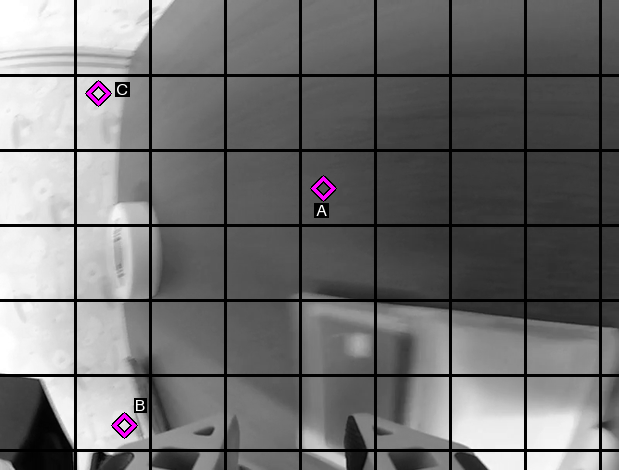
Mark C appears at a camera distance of forty-six centimetres.
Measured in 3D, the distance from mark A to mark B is sixty-eight centimetres.
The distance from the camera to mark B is fifty-four centimetres.
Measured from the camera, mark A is sixteen centimetres away.
